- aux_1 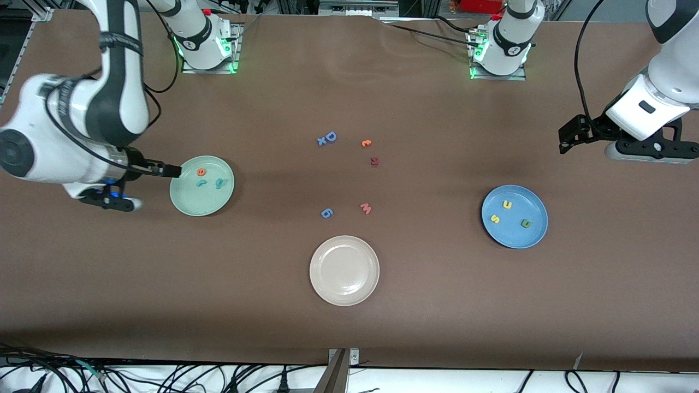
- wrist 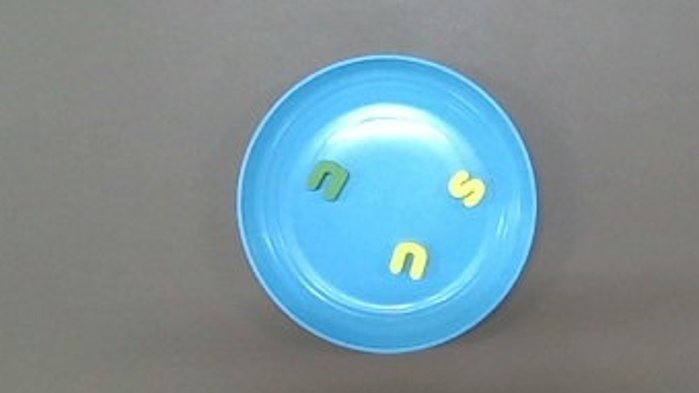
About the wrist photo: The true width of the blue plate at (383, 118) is two hundred millimetres.
